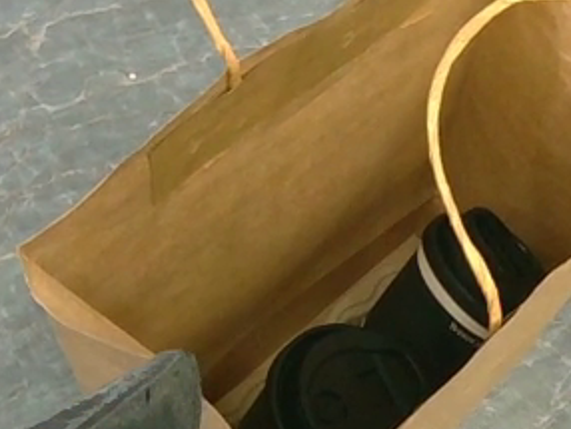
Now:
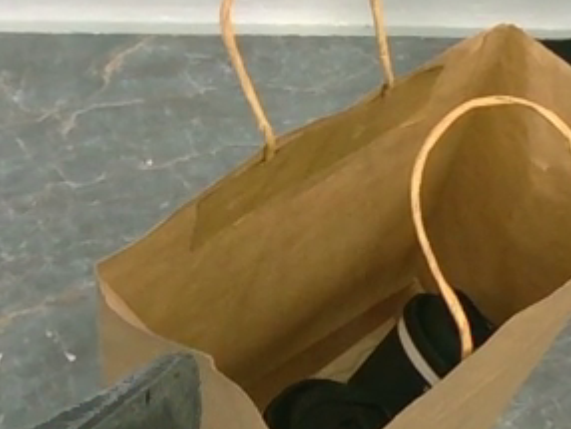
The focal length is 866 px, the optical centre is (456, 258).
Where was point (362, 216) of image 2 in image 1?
[365, 136]
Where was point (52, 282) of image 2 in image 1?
[36, 220]
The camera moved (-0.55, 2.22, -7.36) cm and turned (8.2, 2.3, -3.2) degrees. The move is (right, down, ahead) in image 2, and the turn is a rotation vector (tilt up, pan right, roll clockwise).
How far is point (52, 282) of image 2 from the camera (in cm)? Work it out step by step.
Same point in image 1: (36, 220)
Lens distortion: small
Corrected for the turn = (36, 220) rotated by (-8.2, -2.3, 3.2) degrees = (-9, 320)
Disparity in x = -9 − 52 = -61 px
Pixels from centre = -9 − 456 = -465 px
Depth = (focal length × move right − pixels from centre × move ahead) / disparity = (866 × (-0.55) − (-465) × (-7.36)) / (-61) = (-476.3 − 3422.4) / (-61) = -3898.7 / (-61) = 63.9 cm
